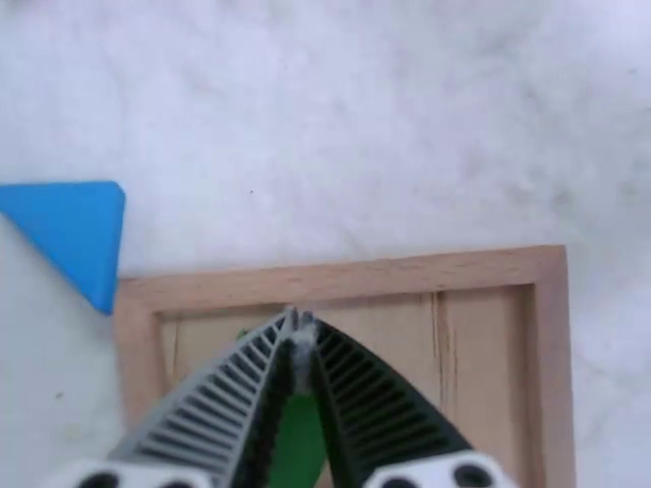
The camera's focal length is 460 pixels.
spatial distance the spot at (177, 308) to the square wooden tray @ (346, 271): 1.9 inches
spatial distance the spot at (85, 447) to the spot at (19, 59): 4.3 inches
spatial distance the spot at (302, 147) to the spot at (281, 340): 2.2 inches
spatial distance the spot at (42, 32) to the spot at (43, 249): 2.4 inches
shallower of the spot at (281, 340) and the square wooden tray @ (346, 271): the spot at (281, 340)
